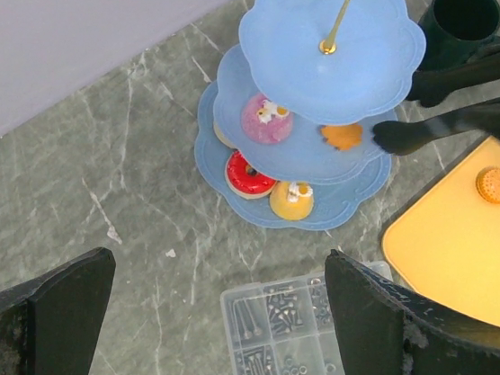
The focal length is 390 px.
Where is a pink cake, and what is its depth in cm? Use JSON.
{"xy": [266, 118], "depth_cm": 39.0}
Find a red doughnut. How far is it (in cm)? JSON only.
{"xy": [251, 184], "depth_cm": 48.7}
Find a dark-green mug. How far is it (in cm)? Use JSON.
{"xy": [459, 22], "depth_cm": 53.1}
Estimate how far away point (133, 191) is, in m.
0.52
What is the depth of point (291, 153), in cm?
41.7
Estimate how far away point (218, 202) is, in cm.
51.4
